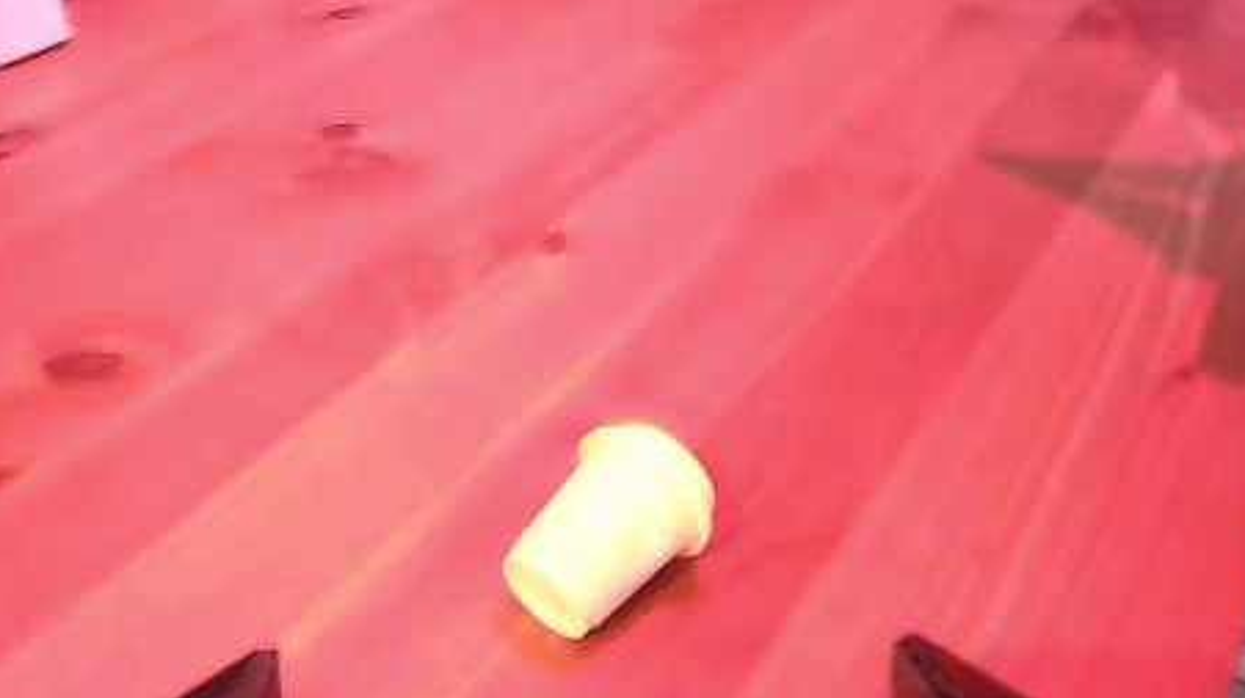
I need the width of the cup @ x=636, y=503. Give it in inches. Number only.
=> 1.1
